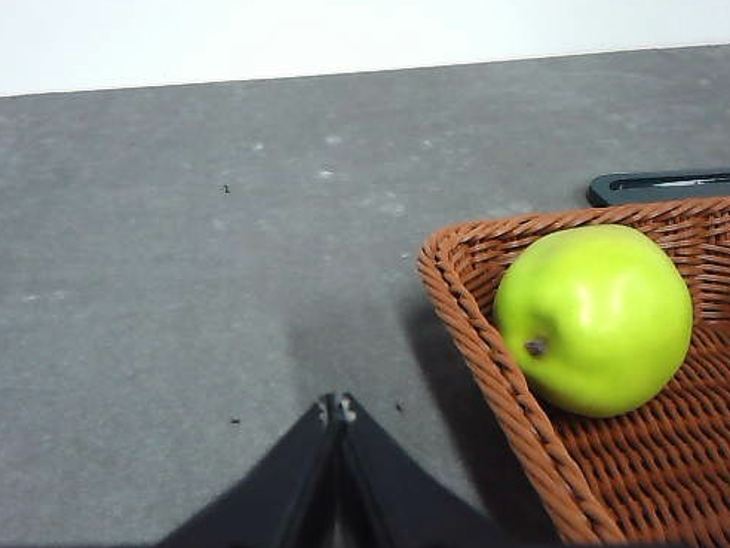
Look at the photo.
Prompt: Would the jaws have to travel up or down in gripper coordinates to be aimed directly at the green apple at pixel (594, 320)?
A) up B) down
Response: B

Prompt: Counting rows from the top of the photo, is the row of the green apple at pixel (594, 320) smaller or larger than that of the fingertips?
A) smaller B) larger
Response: A

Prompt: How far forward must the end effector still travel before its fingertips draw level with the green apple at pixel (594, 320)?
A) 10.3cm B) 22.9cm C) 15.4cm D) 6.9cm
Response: A

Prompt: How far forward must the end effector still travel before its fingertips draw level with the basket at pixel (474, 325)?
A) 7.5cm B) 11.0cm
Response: B

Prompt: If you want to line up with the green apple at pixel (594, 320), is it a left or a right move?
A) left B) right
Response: B

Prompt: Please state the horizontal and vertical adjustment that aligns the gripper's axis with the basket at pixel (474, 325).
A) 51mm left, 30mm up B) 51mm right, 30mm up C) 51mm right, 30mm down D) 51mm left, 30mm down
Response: C

